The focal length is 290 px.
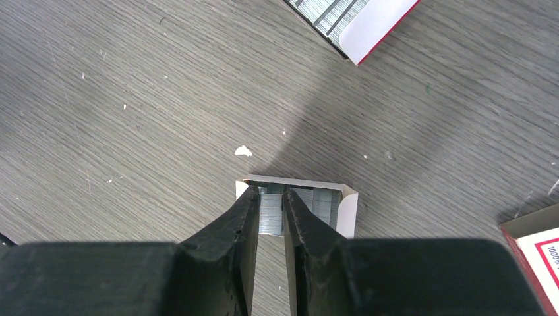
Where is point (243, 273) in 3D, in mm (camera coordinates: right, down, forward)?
(-9, 33, 83)

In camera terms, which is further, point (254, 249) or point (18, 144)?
point (18, 144)

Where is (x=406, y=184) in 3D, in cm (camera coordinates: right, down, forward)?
(6.7, 1.2, 14.6)

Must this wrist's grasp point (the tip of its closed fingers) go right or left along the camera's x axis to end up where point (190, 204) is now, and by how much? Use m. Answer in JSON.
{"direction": "left", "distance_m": 0.052}

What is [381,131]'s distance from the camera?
0.468 feet

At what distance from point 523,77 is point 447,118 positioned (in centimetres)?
3.3

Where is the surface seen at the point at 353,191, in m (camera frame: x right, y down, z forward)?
(0.041, 0.016, 0.151)

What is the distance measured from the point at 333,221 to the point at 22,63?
228 mm

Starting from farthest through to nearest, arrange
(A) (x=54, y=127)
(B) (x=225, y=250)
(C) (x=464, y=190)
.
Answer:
(A) (x=54, y=127) > (C) (x=464, y=190) > (B) (x=225, y=250)

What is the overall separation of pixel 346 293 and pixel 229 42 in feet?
0.474

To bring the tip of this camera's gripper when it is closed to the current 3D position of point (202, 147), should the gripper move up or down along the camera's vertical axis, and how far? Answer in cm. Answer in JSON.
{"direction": "up", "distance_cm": 2.6}

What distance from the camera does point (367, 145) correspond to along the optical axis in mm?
146

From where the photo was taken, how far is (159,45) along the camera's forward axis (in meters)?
0.161

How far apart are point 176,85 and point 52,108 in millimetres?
101

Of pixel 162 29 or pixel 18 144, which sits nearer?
pixel 162 29

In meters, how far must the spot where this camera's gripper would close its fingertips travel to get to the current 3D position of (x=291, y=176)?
0.020

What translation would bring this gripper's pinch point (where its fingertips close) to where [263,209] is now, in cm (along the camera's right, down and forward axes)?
(-0.4, 0.7, 0.3)

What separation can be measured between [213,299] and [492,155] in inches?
5.52

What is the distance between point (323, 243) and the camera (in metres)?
0.078

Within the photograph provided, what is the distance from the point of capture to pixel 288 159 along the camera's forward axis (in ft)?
0.523

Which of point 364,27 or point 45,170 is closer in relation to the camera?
point 364,27

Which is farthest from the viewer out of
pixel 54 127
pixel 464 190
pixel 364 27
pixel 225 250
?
pixel 54 127

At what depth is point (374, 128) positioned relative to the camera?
143 millimetres

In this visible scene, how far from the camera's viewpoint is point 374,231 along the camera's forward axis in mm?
157

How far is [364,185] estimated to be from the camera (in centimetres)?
15.2

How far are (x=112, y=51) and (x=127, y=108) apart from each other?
0.035m

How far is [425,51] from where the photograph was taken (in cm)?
12.8
